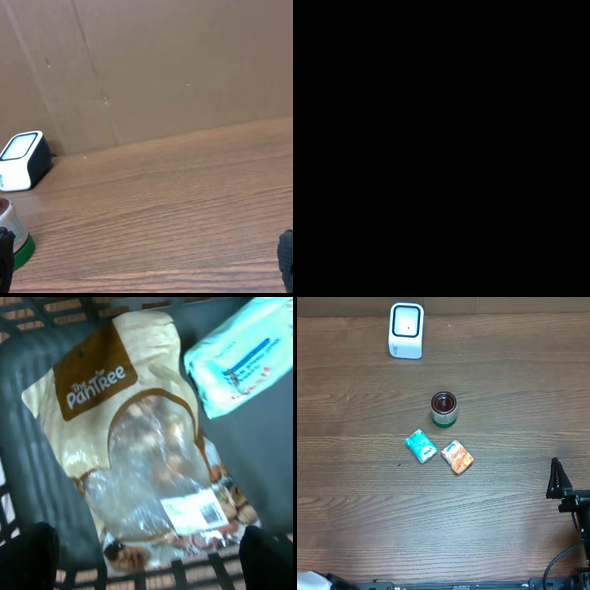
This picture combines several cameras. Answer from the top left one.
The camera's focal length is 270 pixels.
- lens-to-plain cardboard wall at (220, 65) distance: 21.6 inches
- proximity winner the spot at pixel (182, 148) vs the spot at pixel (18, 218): The spot at pixel (18, 218)
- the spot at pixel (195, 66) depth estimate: 21.8 inches
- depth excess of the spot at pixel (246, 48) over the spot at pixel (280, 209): 7.4 inches
